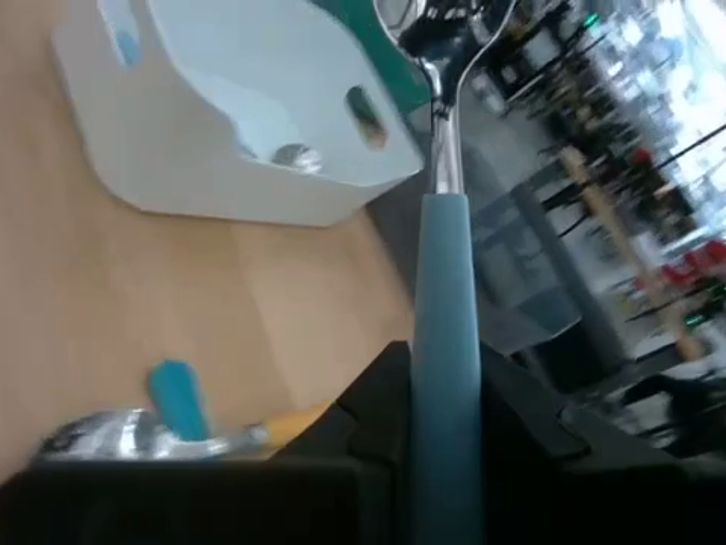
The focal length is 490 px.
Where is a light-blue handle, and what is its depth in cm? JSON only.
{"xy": [445, 376], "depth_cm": 8.4}
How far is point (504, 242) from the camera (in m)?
0.498
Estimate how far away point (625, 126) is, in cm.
355.0
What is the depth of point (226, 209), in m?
0.265
